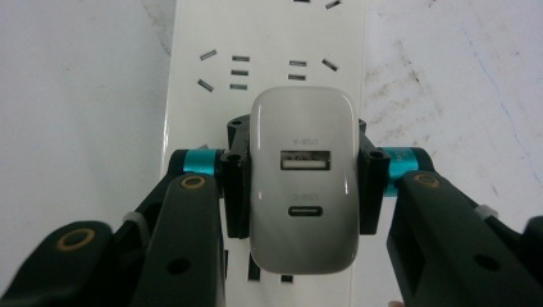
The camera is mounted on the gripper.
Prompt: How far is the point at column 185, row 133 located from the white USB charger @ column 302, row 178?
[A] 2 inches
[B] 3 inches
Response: A

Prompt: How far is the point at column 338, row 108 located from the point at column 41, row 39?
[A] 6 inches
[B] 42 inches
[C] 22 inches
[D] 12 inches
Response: A

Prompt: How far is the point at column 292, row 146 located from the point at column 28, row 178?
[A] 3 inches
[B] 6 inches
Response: B

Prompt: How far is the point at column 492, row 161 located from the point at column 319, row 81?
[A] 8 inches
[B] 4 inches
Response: B

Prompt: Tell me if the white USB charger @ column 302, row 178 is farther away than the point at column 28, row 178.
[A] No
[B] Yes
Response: A

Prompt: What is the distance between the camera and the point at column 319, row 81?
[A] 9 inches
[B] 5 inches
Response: B

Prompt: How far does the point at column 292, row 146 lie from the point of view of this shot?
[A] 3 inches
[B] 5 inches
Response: A

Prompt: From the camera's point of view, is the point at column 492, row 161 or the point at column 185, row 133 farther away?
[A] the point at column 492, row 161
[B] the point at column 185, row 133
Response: A

